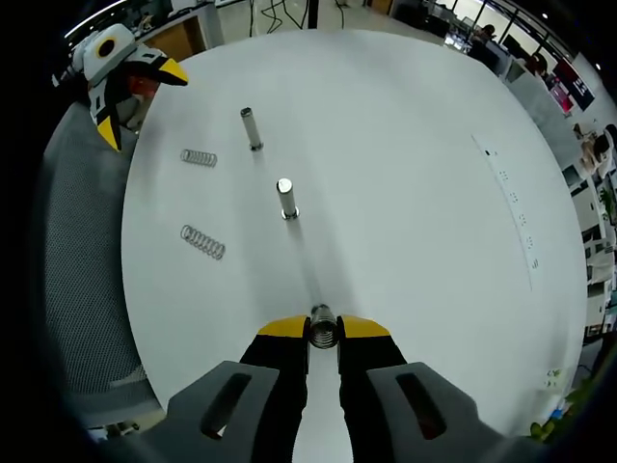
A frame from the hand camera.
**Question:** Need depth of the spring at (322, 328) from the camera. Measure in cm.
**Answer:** 11.1 cm.

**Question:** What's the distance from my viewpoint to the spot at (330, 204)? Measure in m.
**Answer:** 0.203 m.

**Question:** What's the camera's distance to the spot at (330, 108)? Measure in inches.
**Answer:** 9.7 in.

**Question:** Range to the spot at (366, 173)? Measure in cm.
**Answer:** 21.7 cm.

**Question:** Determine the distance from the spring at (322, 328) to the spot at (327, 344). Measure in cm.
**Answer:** 1.1 cm.

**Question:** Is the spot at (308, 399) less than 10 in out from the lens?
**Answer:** Yep.

